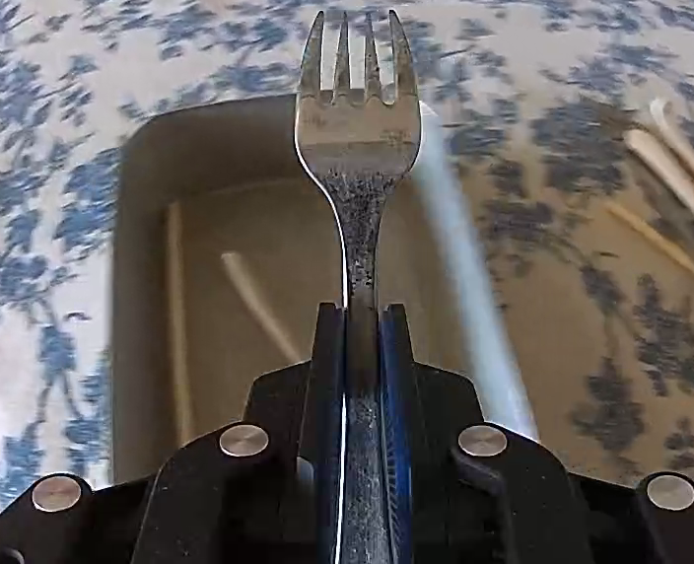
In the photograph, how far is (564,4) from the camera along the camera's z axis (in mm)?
343

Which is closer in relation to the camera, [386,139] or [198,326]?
[386,139]

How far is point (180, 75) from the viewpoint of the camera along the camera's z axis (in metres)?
0.307

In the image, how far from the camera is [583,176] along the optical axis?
0.915ft

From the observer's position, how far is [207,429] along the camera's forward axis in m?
0.219

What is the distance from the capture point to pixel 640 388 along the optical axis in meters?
0.227

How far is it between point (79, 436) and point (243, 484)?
0.167m

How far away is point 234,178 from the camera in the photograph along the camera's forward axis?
0.856ft

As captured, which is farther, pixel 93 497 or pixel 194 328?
pixel 194 328

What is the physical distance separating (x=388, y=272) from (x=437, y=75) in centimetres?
12.4

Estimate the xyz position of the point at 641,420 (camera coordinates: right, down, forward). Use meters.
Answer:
(0.117, 0.060, 0.221)

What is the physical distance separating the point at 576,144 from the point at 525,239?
0.224 ft

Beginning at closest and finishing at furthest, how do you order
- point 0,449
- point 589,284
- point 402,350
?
1. point 402,350
2. point 0,449
3. point 589,284

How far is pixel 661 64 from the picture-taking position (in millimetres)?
322

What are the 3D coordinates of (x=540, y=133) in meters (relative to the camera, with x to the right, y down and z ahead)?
(0.099, -0.074, 0.291)

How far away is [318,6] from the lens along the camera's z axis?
1.102 ft

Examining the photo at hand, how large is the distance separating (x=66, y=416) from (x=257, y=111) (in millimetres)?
145

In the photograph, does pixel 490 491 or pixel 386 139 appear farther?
pixel 386 139

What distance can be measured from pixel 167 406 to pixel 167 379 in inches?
0.45

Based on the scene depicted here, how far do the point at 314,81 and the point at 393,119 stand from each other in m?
0.021

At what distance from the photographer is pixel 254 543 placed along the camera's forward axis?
73 millimetres

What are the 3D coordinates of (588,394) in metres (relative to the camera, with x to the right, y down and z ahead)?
(0.095, 0.048, 0.227)

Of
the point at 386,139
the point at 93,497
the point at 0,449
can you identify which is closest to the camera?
the point at 93,497
